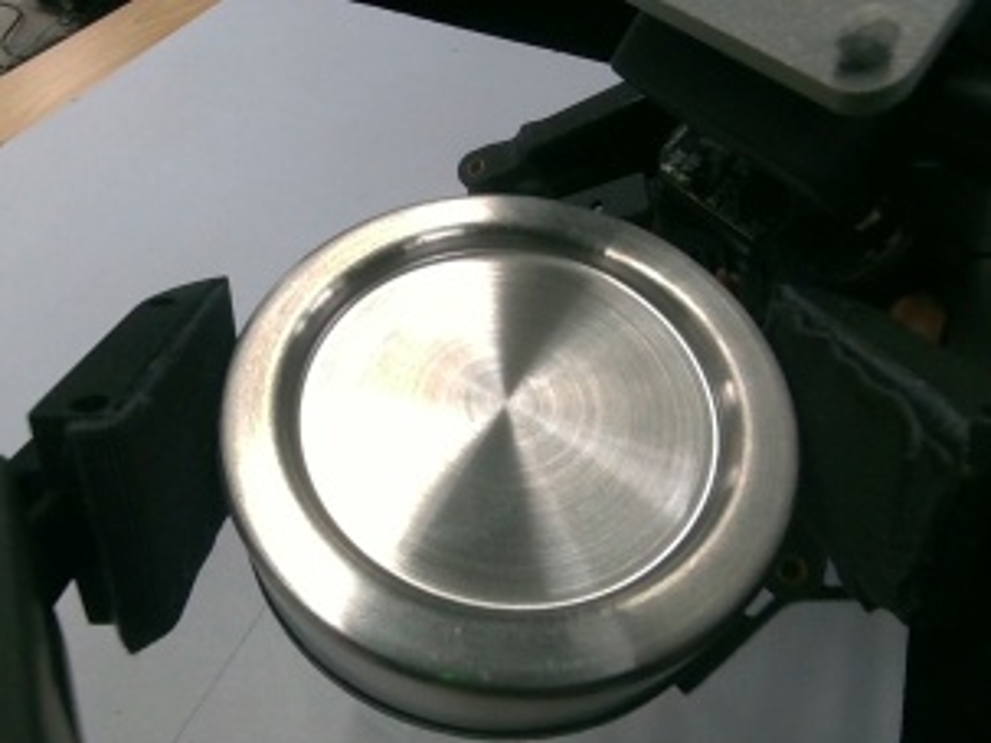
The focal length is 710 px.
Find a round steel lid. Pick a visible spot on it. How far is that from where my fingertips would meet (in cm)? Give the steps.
Where the fingertips would meet: at (486, 362), depth ≈ 10.8 cm
Round steel lid: at (508, 440), depth ≈ 8.4 cm
Ahead = object depth - fingertip depth = 8.4 - 10.8 = -2.4 cm
Right of the fingertips ≈ 0.2 cm
Down from the fingertips ≈ 1.0 cm
Total distance = √(ahead² + right² + down²) = √((-2.4)² + 0.2² + 1.0²) = 2.6 cm
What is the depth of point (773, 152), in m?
0.11
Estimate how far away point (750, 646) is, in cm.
23.7
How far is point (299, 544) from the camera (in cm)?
7.4
